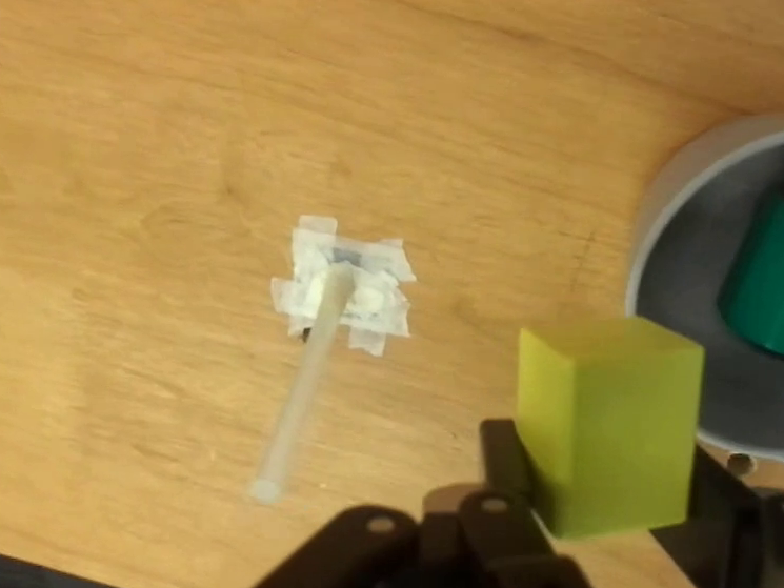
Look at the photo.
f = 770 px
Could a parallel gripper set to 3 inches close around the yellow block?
yes
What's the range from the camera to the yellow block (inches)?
5 inches
